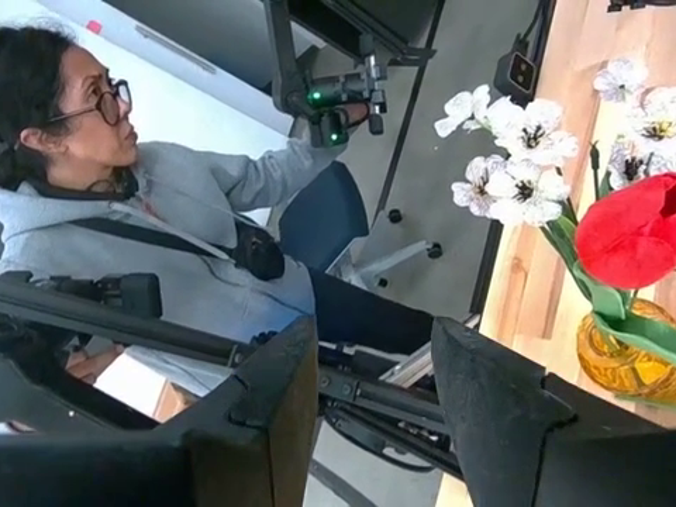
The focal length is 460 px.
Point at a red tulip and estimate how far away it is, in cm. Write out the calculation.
Location: (637, 227)
Opposite edges: (624, 188), (667, 274)
Span in the image = √((667 - 624)² + (274 - 188)²) = 96 px
Actual span ≈ 2.8 cm
Distance = focal length · actual span / span in the image = 460 · 2.8 / 96 = 13.4 cm
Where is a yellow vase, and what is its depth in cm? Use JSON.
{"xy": [631, 372], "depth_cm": 32.0}
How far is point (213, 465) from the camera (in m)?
0.04
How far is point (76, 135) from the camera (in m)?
0.57
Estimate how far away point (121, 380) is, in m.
2.40
